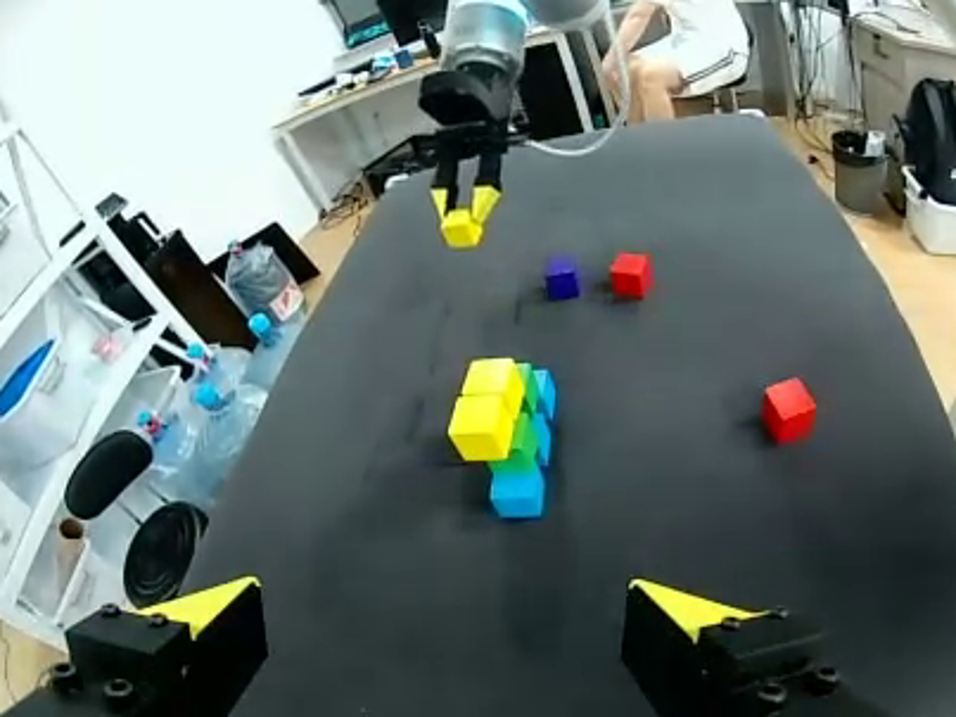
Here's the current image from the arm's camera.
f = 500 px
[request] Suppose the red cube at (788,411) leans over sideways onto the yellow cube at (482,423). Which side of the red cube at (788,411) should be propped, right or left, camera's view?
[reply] left
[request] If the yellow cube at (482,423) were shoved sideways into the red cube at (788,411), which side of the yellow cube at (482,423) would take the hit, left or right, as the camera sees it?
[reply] right
